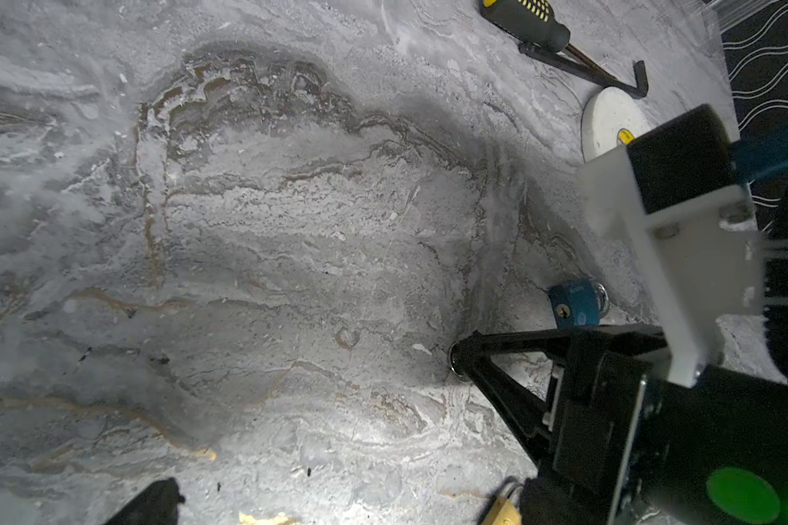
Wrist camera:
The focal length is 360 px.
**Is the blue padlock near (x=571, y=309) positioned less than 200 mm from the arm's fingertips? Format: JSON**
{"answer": false}

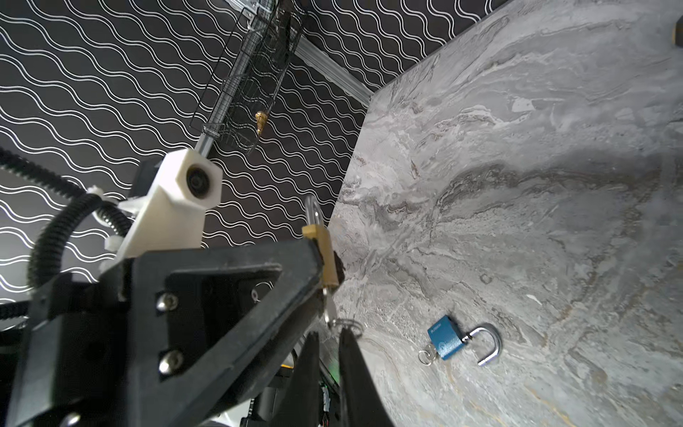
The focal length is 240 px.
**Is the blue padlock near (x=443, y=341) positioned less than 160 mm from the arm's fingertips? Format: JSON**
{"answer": false}

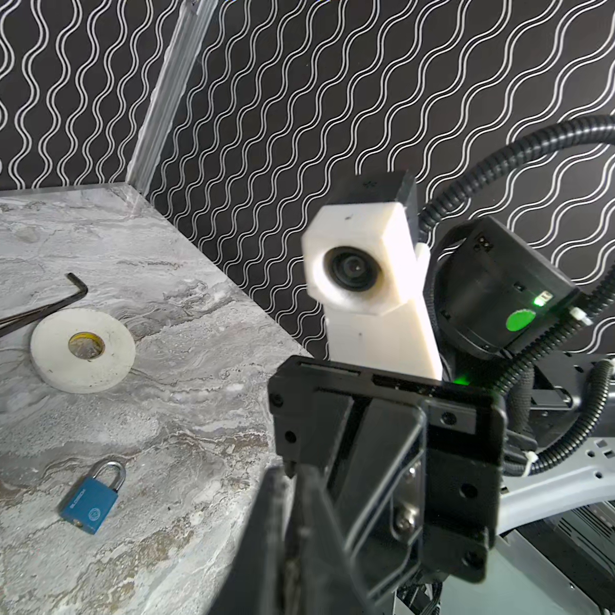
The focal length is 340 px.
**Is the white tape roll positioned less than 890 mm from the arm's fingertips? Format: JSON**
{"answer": true}

